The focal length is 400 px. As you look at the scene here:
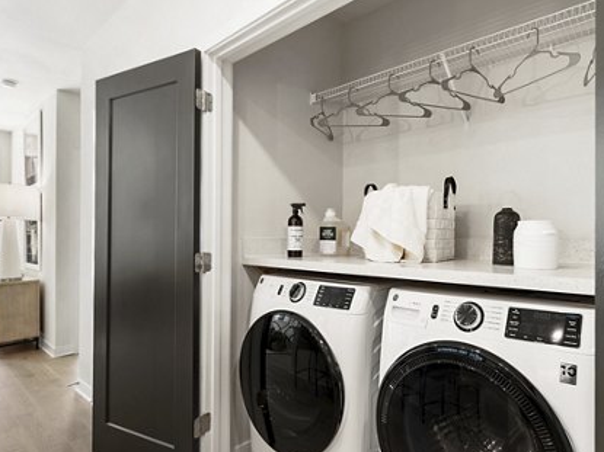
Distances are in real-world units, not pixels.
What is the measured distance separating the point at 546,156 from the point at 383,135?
0.92 metres

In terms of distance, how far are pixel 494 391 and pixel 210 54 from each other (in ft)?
5.66

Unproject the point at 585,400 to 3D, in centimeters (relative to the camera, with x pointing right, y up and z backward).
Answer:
(69, -42, -88)

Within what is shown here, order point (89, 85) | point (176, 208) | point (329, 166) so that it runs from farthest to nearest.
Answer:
point (89, 85)
point (329, 166)
point (176, 208)

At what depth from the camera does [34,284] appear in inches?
170

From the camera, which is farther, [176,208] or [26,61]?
[26,61]

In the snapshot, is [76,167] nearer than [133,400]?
No

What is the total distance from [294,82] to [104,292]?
4.95 ft

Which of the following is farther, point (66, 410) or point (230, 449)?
point (66, 410)

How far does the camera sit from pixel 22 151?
522 cm

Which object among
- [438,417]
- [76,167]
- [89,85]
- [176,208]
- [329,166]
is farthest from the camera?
[76,167]

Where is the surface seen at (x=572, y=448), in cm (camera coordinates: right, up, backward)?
(66, -55, -90)

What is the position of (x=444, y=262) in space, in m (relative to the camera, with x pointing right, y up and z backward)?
(0.63, -0.16, -1.70)

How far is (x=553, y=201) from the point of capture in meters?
1.60

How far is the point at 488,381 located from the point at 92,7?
2.91 m

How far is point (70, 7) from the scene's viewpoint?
104 inches

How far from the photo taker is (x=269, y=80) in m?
2.21

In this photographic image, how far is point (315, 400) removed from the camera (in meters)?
1.59

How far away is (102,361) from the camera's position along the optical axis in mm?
2173

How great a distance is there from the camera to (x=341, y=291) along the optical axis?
1571mm

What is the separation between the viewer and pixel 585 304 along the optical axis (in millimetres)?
1029

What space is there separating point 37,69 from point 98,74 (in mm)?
1127

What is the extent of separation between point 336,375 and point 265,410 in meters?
0.46
